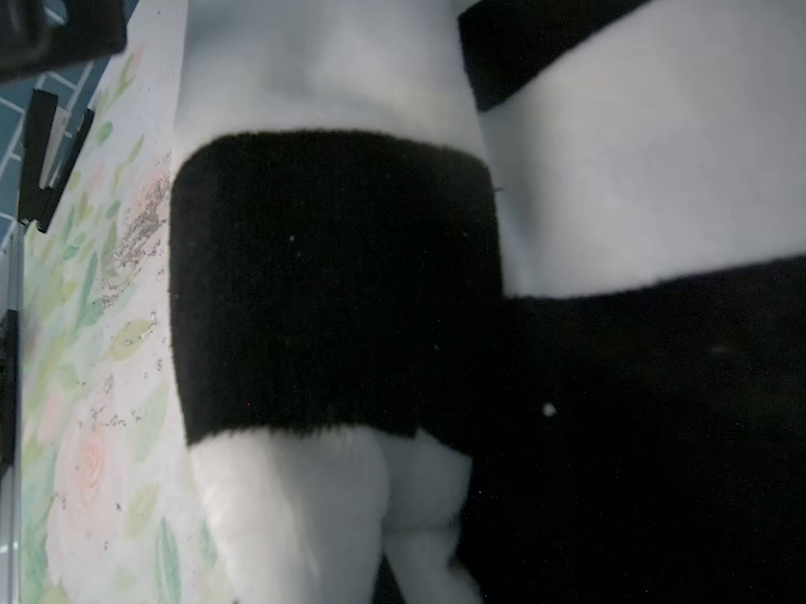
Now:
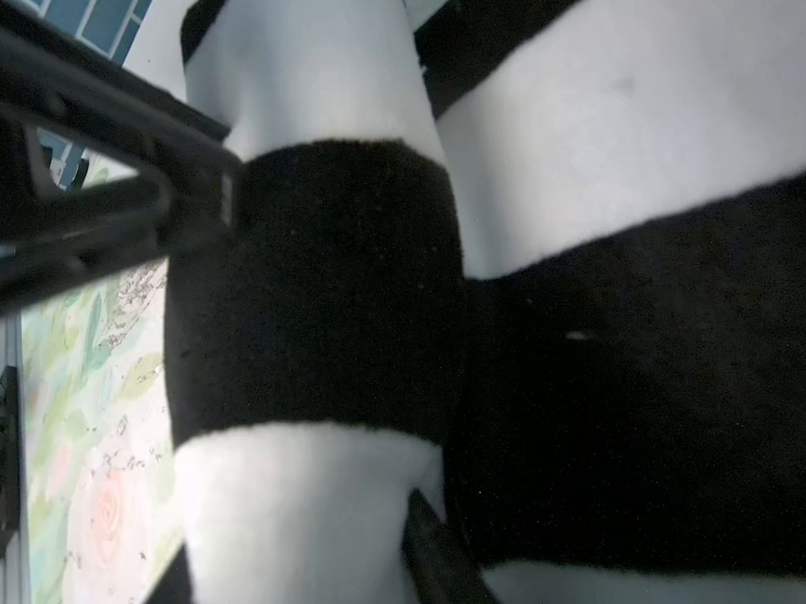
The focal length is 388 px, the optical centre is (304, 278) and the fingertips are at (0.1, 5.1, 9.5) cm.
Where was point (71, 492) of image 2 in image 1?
[60, 439]
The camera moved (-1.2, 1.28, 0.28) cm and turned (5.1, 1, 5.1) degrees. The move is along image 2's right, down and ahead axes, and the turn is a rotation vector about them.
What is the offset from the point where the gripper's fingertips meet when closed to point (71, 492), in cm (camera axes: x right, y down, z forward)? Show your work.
Match in image 1: (60, 439)
Lens distortion: small
Corrected for the turn = (60, 439) rotated by (-5.1, -1, -5.1) degrees = (57, 506)
Shift in x = 57 - 71 = -14 px
Pixels from centre = 57 - 304 = -247 px
Depth = (focal length * move right - pixels from centre * move ahead) / shift = (388 * (-1.2) - (-247) * 0.28) / (-14) = (-465.6 - (-69.16)) / (-14) = -396.44 / (-14) = 28.3 cm
Right of the camera: about -17.1 cm
Down from the camera: about 14.6 cm
From the fingertips = (right, down, depth) - fingertips = (-17.1, 14.6, 28.3) - (0.1, 5.1, 9.5) = (-17.2, 9.5, 18.8) cm
If I closed now, would that point be between the fingertips? no
